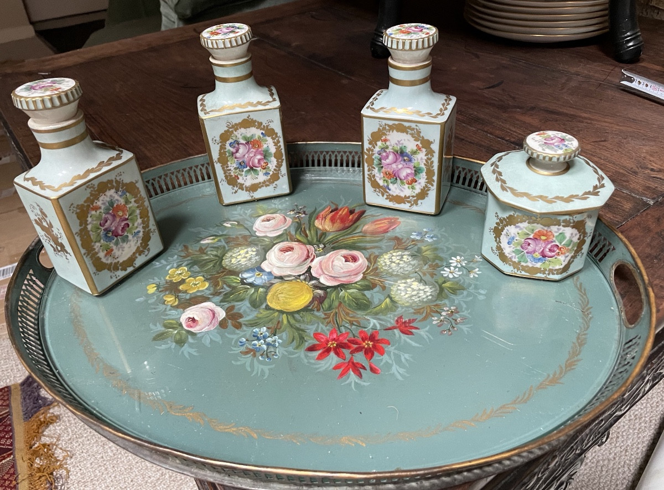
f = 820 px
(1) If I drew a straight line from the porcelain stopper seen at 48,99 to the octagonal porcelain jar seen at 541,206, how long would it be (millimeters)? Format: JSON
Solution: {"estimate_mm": 385}
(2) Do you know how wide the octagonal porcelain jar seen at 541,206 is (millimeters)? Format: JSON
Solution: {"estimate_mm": 118}
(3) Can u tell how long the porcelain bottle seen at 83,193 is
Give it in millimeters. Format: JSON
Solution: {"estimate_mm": 176}
